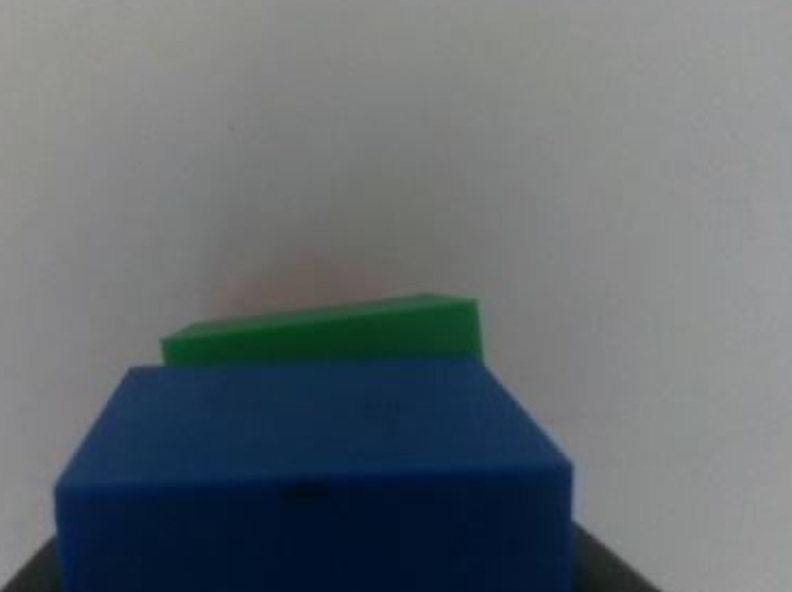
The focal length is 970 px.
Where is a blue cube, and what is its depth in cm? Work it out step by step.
Pixel: (318, 505)
Edge pixels: (59, 550), (572, 550)
Apparent span = 572 - 59 = 513 px
Physical span ≈ 5.7 cm
Depth = focal length · physical span / apparent span = 970 · 5.7 / 513 = 10.8 cm
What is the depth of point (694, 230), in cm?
26.1
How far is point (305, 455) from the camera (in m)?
0.12
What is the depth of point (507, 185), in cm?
25.8
